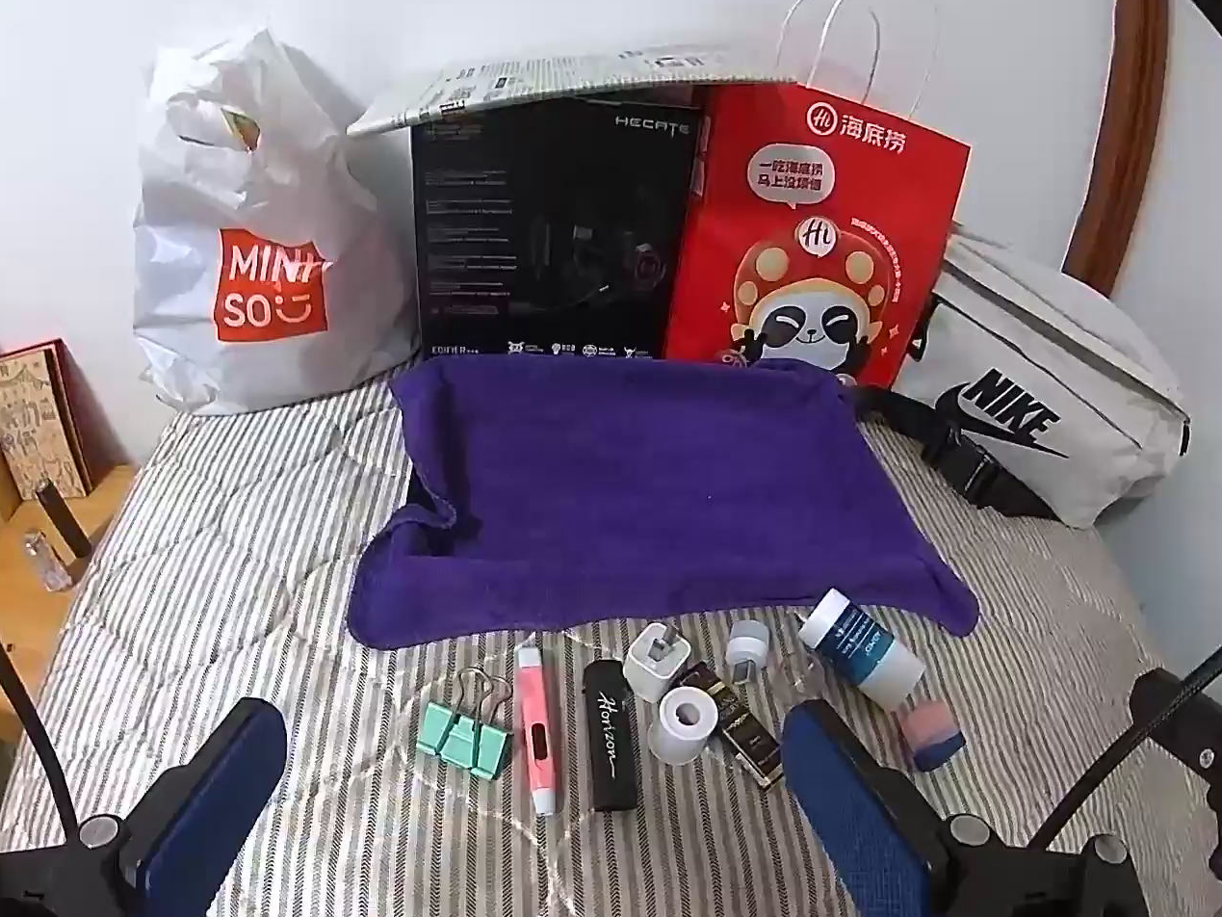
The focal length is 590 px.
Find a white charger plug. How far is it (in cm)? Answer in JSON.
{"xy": [657, 661], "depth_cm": 28.3}
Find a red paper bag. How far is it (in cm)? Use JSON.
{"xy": [816, 242], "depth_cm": 38.9}
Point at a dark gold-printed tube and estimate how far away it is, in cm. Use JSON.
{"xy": [743, 728], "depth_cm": 27.6}
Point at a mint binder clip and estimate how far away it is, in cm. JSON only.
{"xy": [464, 738], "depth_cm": 26.6}
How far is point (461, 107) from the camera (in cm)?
27.4
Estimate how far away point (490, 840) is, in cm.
24.4
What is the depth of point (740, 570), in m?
0.312
